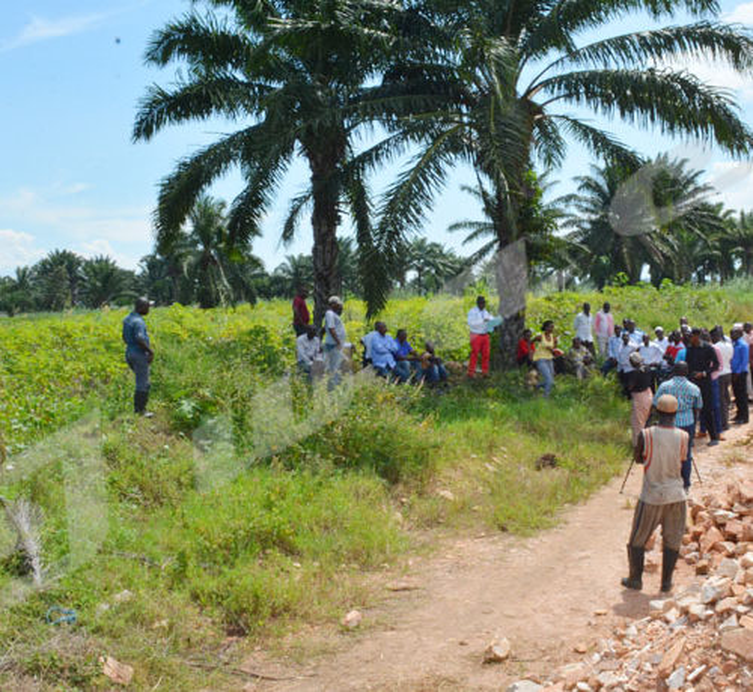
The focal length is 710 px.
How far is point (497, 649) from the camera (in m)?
4.46
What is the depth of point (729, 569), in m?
4.78
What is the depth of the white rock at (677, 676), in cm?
361.7
